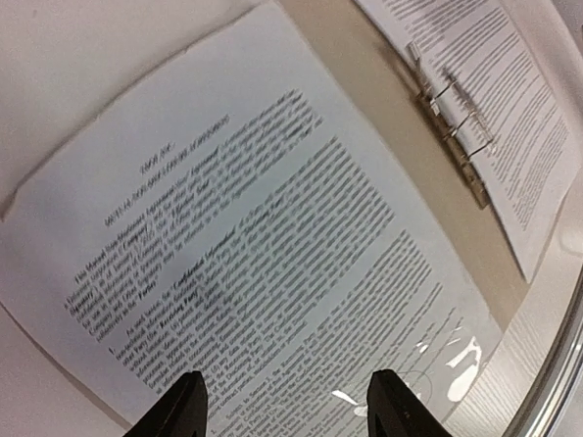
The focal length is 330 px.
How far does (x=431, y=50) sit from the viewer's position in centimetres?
21.4

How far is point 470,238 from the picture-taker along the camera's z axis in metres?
0.218

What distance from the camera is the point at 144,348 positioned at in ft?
0.458

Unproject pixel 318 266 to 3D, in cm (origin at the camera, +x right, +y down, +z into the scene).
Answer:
(1.4, 2.5, 17.3)

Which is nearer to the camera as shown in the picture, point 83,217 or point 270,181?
point 83,217

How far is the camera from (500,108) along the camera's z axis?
0.245m

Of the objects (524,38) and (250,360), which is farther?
(524,38)

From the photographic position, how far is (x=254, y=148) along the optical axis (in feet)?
0.530

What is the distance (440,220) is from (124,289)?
0.190 metres

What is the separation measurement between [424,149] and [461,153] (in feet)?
0.114

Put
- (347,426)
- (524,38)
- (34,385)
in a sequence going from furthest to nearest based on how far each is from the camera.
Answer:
(524,38) → (347,426) → (34,385)

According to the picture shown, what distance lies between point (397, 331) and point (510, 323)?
0.136 metres

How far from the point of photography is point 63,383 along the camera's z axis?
123 millimetres

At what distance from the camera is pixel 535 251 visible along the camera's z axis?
255 millimetres

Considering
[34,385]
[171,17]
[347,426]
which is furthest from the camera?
[347,426]

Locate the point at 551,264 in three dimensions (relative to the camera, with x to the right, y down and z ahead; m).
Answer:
(0.266, 0.046, 0.268)

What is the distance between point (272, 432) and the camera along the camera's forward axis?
0.526 ft

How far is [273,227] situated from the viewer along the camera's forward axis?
0.543ft

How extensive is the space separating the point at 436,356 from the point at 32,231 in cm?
25.1

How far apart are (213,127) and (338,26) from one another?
0.107 meters

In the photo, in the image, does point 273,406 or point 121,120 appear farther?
point 273,406

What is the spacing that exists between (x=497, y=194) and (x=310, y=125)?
167mm

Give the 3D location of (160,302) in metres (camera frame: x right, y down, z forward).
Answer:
(-0.061, 0.039, 0.144)
